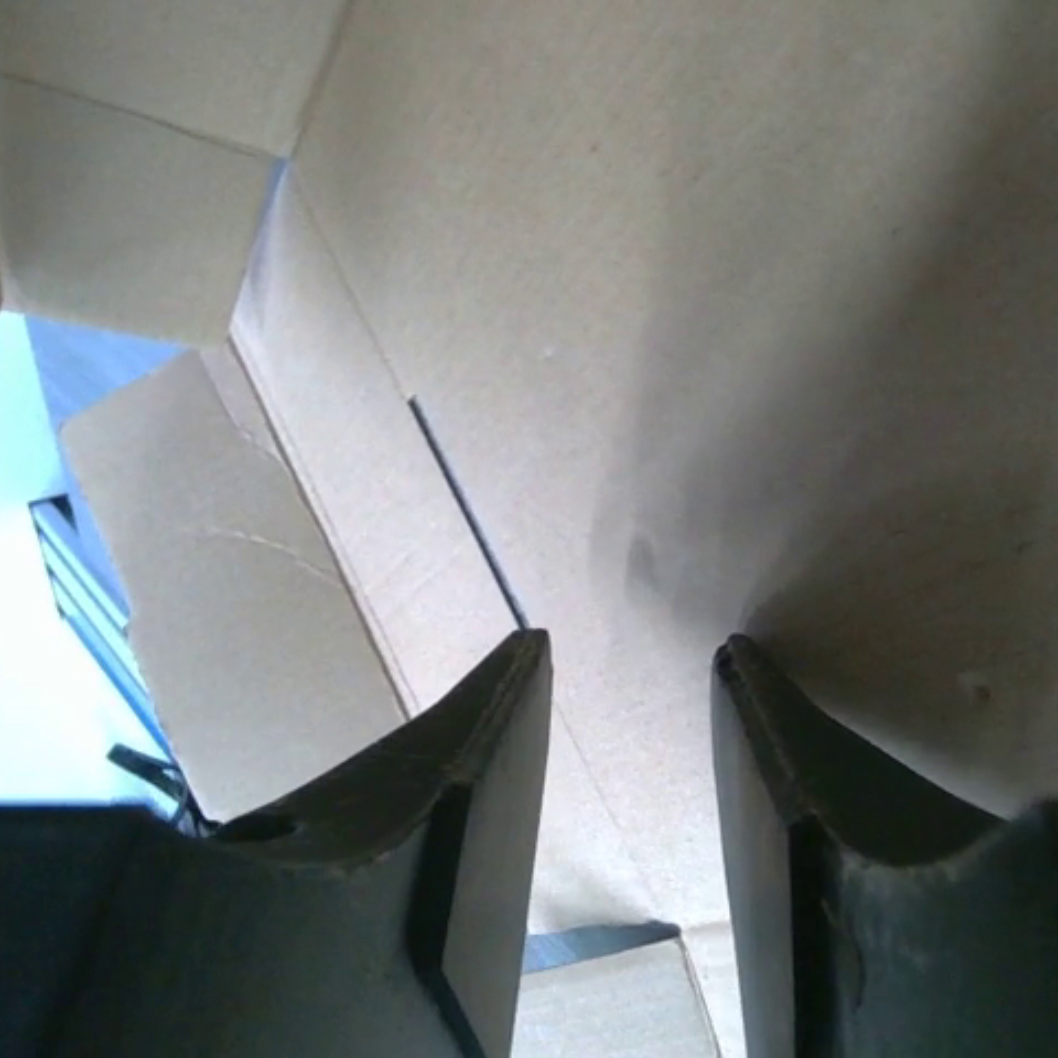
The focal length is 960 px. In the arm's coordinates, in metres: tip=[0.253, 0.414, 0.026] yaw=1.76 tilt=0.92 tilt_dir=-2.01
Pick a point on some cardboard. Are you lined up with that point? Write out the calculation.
Cardboard: pixel (128, 199)
Where the gripper would land, going straight down: (687, 628)
Error right in the picture ≈ -0.135 m
Error up in the picture ≈ 0.065 m
Picture right, in the arm's axes = (cos(yaw), sin(yaw)) = (cos(1.76), sin(1.76)) = (-0.188, 0.982)
Picture up, in the arm's axes = (-sin(yaw), cos(yaw)) = (-0.982, -0.188)
Move = error right × picture right + error up × picture up = -0.135 × (-0.188, 0.982) + 0.065 × (-0.982, -0.188) = (-0.038, -0.145) m
New position = tip + move = (0.253, 0.414) + (-0.038, -0.145) = (0.215, 0.269) m
Distance to move = √((-0.038)² + (-0.145)²) = 0.150 m
Lined up (within 0.02 m)? 0.150 ≥ 0.02, so no
